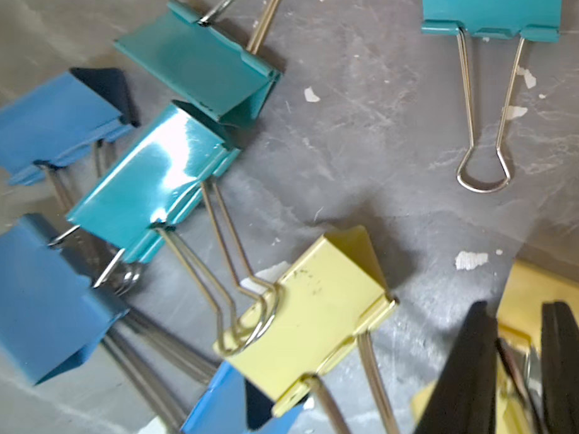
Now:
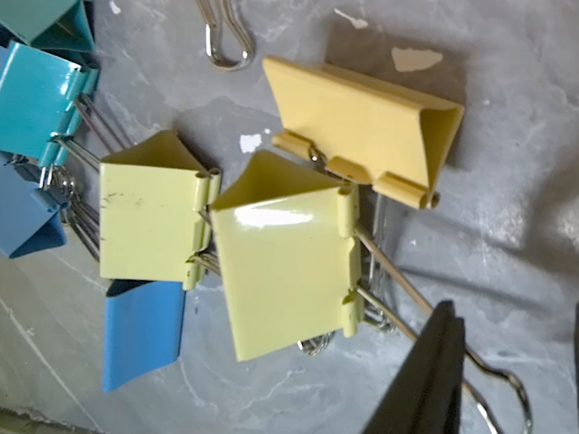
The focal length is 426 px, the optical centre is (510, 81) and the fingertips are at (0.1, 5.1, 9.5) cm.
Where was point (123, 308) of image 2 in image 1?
out of view
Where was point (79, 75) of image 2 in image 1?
[222, 153]
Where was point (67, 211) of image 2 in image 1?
[114, 324]
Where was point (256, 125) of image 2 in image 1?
[486, 244]
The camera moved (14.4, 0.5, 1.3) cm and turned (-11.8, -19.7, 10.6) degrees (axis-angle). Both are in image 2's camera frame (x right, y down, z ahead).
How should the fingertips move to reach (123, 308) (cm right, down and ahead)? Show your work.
Same point in image 1: out of view, so can't triangulate
Estimated depth ≈ 17.1 cm
Right of the camera ≈ -15.6 cm
Down from the camera ≈ 8.5 cm
From the fingertips = (right, down, depth) − fingertips = (-15.6, 8.5, 17.1) − (0.1, 5.1, 9.5) = (-15.7, 3.4, 7.6) cm
Between the fingers? no
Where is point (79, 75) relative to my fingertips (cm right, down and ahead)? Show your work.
Same point in image 1: (222, 153)
Lens distortion: small
With the camera's turn undone = (222, 153) rotated by (11.8, 19.7, -10.6) degrees = (411, 92)
Parallax in x = 411 − 79 = 332 px
Pixels from centre = 411 − 510 = -99 px
Depth = (focal length × move right − pixels from centre × move ahead) ÷ parallax = (426 × 14.4 − (-99) × 1.3) ÷ 332 = (6134.4 − (-128.7)) ÷ 332 = 6263.1 ÷ 332 = 18.9 cm
Right of the camera = (x − centre x) × depth ÷ focal length = (79 − 510) × 18.9 ÷ 426 = -19.1 cm
Down from the camera = (y − centre y) × depth ÷ focal length = (75 − 81) × 18.9 ÷ 426 = -0.3 cm
From the fingertips = (right, down, depth) − fingertips = (-19.1, -0.3, 18.9) − (0.1, 5.1, 9.5) = (-19.2, -5.4, 9.4) cm
Between the fingers? no
